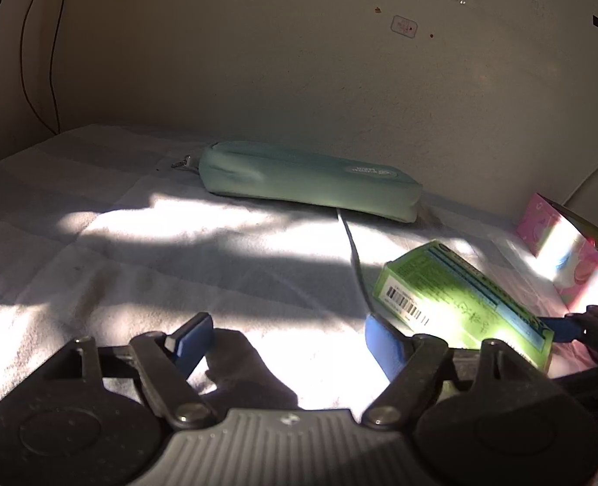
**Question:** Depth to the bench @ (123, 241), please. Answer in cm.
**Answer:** approximately 19 cm

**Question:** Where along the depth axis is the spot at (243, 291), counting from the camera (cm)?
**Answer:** approximately 18 cm

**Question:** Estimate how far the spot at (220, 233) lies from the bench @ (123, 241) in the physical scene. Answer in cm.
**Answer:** approximately 7 cm

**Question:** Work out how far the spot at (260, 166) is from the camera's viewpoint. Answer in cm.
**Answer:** approximately 27 cm

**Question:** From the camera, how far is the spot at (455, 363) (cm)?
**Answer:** approximately 9 cm

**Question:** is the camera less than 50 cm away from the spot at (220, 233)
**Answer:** yes

